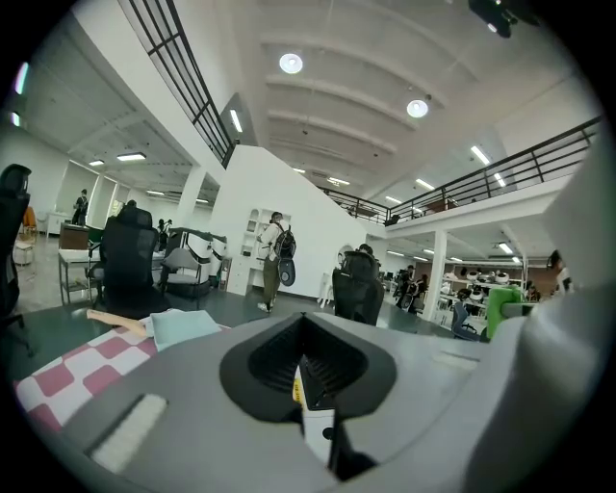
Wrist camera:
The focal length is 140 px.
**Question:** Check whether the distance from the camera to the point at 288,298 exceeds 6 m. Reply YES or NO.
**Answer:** NO

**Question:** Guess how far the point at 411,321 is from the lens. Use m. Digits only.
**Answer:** 2.792

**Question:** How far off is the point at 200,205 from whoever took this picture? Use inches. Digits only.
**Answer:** 186.1

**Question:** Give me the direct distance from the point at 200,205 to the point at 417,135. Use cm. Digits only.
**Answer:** 847.1

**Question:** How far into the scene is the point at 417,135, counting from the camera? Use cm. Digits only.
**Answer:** 370.4

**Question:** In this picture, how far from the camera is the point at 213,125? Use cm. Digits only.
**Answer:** 245.5

